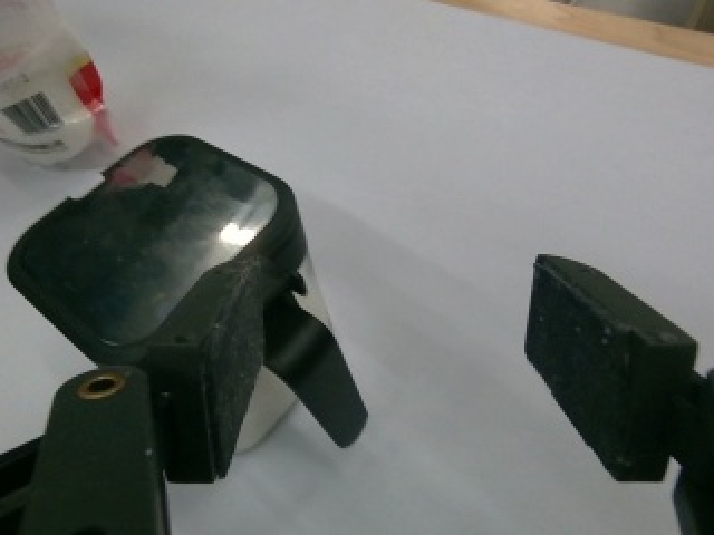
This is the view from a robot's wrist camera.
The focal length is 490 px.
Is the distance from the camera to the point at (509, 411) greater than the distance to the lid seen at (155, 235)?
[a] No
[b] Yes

b

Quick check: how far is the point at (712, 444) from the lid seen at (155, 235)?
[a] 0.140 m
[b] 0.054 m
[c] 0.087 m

a

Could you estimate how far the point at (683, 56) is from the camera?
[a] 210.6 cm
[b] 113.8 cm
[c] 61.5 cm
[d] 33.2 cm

d

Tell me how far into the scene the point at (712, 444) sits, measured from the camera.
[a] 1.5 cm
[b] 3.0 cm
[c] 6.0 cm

c

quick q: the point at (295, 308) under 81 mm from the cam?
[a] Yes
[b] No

b

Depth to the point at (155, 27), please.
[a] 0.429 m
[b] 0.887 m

a

